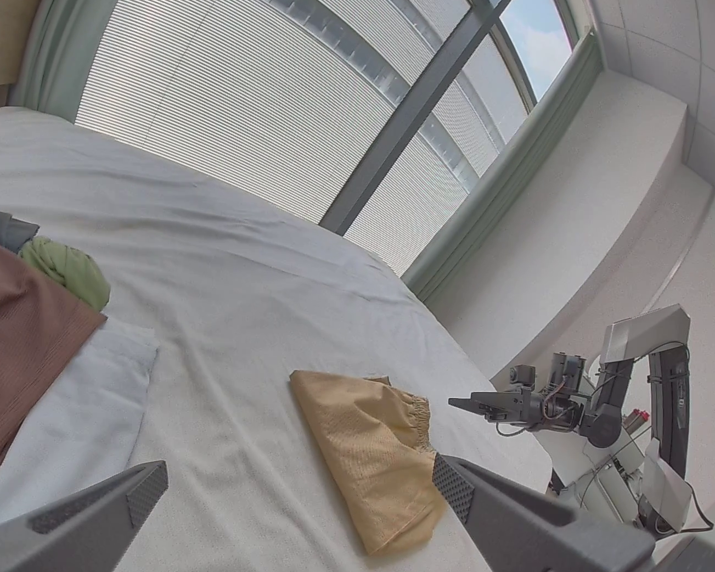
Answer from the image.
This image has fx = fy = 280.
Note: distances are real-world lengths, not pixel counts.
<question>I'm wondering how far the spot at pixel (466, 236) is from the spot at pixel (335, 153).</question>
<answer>approx. 1128mm</answer>
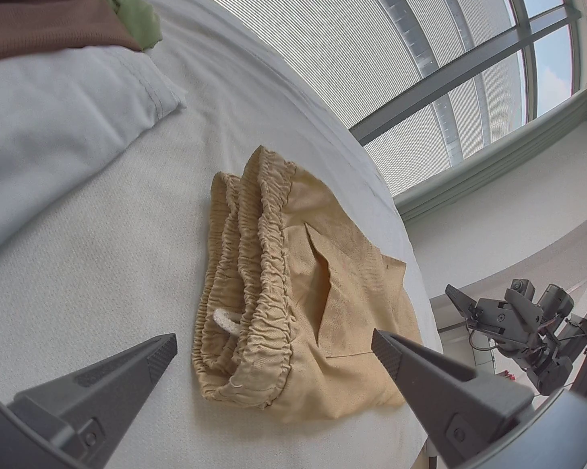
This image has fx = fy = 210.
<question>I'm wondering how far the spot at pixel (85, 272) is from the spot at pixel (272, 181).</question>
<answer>approx. 122mm</answer>
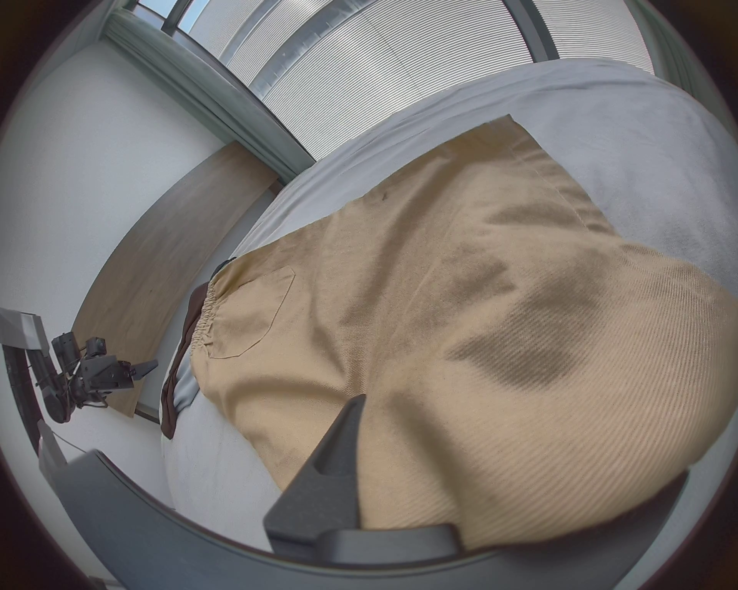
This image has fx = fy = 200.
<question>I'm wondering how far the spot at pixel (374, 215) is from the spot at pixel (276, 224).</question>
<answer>approx. 451mm</answer>
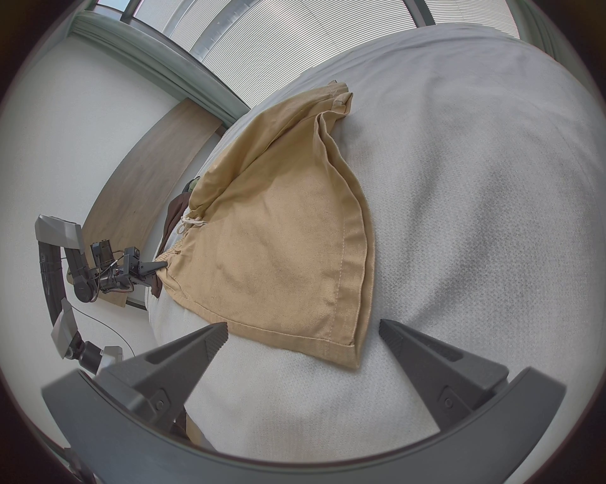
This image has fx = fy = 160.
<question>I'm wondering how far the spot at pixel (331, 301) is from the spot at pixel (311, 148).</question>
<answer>approx. 162mm</answer>
